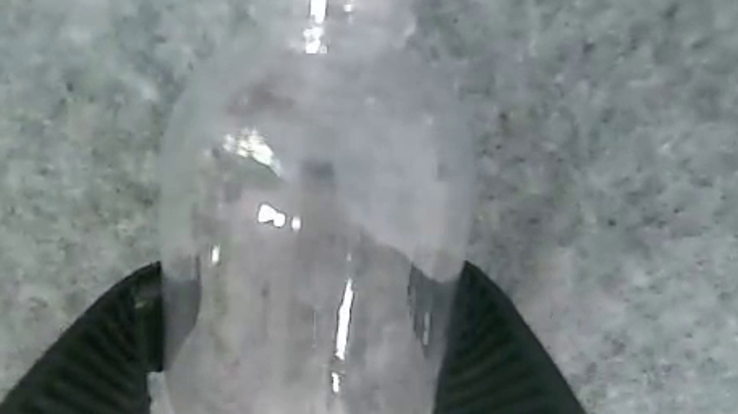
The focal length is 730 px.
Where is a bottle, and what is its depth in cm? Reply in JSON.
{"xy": [316, 157], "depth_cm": 11.2}
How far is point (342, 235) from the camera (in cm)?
11.7
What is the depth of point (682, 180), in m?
0.130
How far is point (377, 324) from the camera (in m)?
0.123
